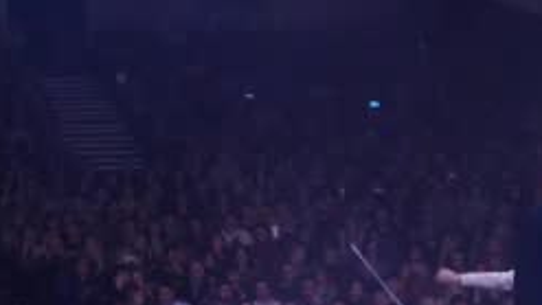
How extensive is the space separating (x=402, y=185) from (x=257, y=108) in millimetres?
4293

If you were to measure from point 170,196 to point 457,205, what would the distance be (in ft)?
9.65

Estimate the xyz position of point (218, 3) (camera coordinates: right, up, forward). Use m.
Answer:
(-0.83, 2.36, 26.52)

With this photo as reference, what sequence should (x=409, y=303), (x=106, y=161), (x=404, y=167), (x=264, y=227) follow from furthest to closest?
(x=106, y=161), (x=404, y=167), (x=264, y=227), (x=409, y=303)

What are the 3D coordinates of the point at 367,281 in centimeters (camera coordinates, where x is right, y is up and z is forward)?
(75, -101, 1292)

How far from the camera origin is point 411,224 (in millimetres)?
15981

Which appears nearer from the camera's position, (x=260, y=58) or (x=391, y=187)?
(x=391, y=187)

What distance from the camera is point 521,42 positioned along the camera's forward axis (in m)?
20.9

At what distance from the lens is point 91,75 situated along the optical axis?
24.2 metres

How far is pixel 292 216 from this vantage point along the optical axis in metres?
16.3

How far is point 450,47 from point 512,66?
5.26 ft

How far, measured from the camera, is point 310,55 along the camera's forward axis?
958 inches

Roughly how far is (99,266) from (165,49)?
10374 millimetres

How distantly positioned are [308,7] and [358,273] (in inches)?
525

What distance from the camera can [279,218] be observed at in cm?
1590

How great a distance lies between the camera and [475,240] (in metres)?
14.9

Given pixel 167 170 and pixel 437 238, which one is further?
pixel 167 170

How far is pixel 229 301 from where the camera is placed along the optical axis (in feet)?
42.4

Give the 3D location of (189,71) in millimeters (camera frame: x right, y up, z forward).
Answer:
(-1111, 1112, 22970)

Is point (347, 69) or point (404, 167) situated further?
point (347, 69)

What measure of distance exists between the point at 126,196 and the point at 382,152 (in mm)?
3683

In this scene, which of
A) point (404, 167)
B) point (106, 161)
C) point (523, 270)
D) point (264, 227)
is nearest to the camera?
point (523, 270)

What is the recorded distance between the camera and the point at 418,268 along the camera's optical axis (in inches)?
503
